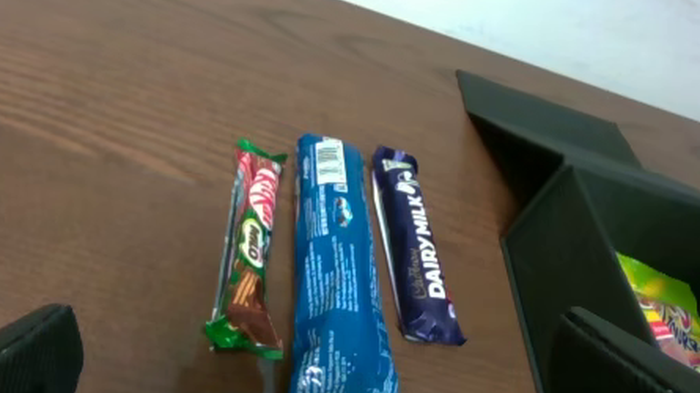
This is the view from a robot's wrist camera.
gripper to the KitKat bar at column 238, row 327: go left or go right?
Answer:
left
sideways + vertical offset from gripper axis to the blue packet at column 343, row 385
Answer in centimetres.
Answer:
right: 1.4, down: 10.8
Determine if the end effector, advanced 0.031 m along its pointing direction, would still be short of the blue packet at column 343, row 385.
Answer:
Yep.
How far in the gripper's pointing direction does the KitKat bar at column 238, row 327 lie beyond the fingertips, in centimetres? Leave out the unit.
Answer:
10.1
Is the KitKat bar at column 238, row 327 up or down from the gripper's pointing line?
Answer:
down
